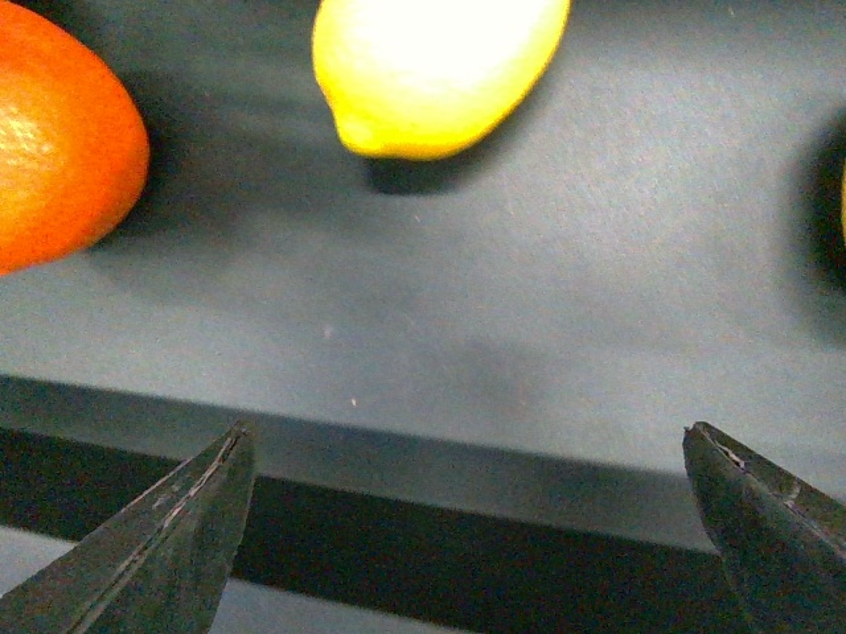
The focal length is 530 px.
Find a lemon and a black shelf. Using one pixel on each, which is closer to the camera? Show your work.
Lemon: pixel (438, 66), depth ≈ 14.2 cm
Black shelf: pixel (555, 317), depth ≈ 19.6 cm
Depths: 14.2 < 19.6
Answer: lemon
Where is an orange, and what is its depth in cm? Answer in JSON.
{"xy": [58, 132], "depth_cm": 15.8}
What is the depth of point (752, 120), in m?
0.179
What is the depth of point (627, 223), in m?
0.190
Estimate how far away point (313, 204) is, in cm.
21.2
